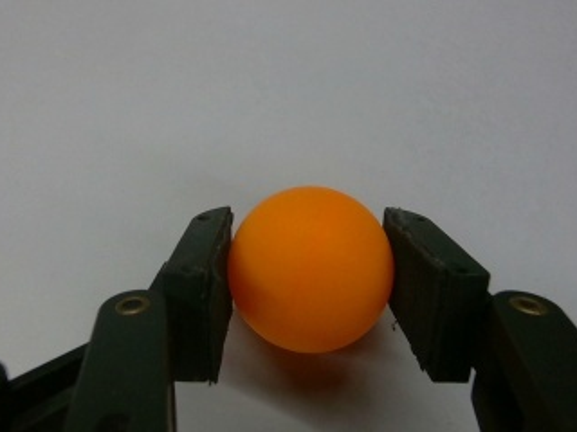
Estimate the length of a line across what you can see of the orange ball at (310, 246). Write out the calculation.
Physical size ≈ 3.6 cm
Endpoints: (310, 188), (310, 351)
Apparent size = 351 - 188 = 163 px
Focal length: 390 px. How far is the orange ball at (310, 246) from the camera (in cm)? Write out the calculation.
Distance from the camera = focal length · physical size / apparent size = 390 · 3.6 / 163 = 8.6 cm
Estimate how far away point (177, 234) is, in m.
0.126
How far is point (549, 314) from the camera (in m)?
0.067
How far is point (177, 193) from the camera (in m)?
0.134
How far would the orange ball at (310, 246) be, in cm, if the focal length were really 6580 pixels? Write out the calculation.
Distance from the camera = focal length · physical size / apparent size = 6580 · 3.6 / 163 = 145.3 cm
